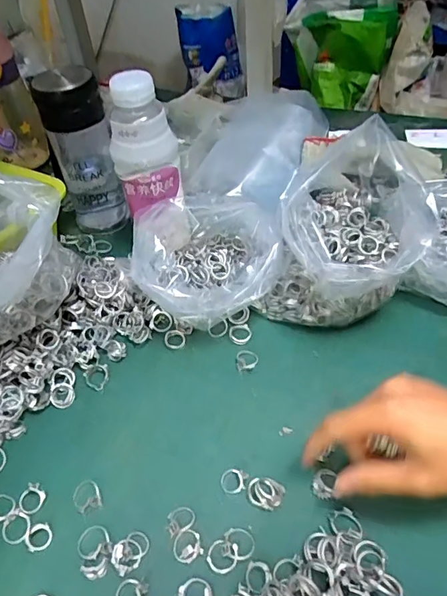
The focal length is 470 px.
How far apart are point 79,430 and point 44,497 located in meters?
0.058

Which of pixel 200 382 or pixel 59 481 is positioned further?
pixel 200 382

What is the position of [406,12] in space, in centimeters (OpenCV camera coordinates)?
(64.1, -100.1, 165.0)

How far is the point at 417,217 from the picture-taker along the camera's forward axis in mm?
426

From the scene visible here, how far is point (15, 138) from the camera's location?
65.9 cm

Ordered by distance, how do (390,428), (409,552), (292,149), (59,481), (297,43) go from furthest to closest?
(297,43)
(292,149)
(59,481)
(409,552)
(390,428)

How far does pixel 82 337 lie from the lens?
1.496ft

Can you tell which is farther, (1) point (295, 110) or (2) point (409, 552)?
(1) point (295, 110)

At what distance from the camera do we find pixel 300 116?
62.7 cm

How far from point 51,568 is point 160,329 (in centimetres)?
21.9

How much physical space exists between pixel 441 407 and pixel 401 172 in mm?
232

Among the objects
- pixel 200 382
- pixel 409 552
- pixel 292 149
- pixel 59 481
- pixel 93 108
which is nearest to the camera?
pixel 409 552

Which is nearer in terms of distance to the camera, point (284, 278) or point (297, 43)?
point (284, 278)

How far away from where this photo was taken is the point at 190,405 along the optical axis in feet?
1.369

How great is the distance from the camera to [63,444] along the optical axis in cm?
39.5

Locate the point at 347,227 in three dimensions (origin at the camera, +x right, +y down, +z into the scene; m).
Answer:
(0.119, -0.068, 0.454)

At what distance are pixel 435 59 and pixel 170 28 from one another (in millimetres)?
1156

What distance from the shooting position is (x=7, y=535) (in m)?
0.346

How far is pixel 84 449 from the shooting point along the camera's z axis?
39.0cm

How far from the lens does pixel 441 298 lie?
461mm

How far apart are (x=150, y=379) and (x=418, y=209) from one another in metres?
0.290

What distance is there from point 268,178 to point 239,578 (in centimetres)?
44.0

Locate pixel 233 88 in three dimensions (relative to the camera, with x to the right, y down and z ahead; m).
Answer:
(0.046, -0.940, 2.109)
